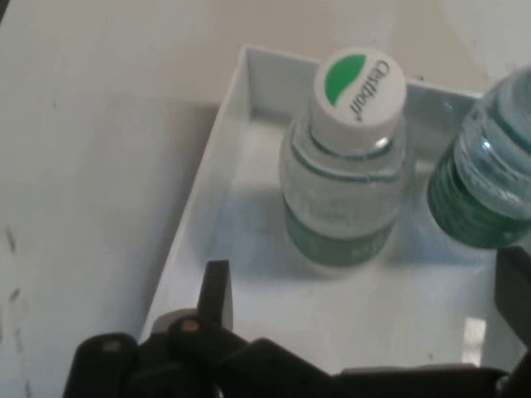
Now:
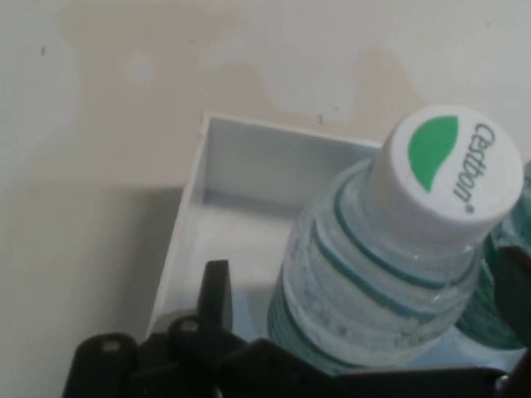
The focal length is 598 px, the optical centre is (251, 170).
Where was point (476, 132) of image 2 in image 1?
[377, 66]
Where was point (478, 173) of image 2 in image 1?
[370, 94]
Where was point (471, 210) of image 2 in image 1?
[360, 119]
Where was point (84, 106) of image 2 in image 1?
[162, 36]
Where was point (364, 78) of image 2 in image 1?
[405, 12]
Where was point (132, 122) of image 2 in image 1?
[199, 50]
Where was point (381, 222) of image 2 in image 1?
[314, 128]
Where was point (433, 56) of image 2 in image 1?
out of view
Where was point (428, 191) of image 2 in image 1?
[334, 106]
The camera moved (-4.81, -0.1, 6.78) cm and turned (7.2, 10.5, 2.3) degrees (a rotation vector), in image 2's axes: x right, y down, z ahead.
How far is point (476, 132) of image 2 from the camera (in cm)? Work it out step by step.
Same point in image 1: (377, 66)
Lens distortion: small
With the camera's turn undone = (377, 66) rotated by (-7.2, -10.5, -2.3) degrees = (262, 141)
Disparity in x = 262 − 476 = -214 px
Pixels from centre = 262 − 251 = 11 px
Depth = (focal length × move right − pixels from centre × move ahead) ÷ disparity = (598 × (-4.81) − 11 × 6.78) ÷ (-214) = (-2876.38 − 74.58) ÷ (-214) = -2950.96 ÷ (-214) = 13.8 cm
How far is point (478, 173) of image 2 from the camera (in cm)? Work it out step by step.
Same point in image 1: (370, 94)
Lens distortion: small
With the camera's turn undone = (370, 94) rotated by (-7.2, -10.5, -2.3) degrees = (257, 168)
Disparity in x = 257 − 478 = -221 px
Pixels from centre = 257 − 251 = 6 px
Depth = (focal length × move right − pixels from centre × move ahead) ÷ disparity = (598 × (-4.81) − 6 × 6.78) ÷ (-221) = (-2876.38 − 40.68) ÷ (-221) = -2917.06 ÷ (-221) = 13.2 cm
